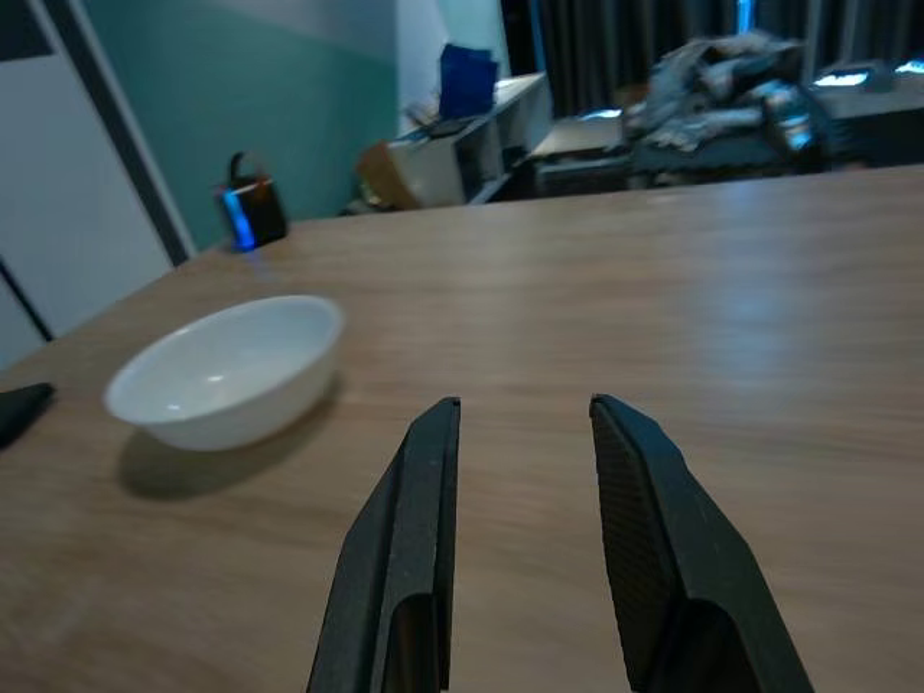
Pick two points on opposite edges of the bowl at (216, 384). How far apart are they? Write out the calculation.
Physical size ≈ 12.5 cm
Edges: (122, 422), (341, 335)
Size in pixels = √((341 - 122)² + (422 - 335)²) = 236 px
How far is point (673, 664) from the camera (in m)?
0.070
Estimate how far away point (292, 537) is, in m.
0.267
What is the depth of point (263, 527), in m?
0.278
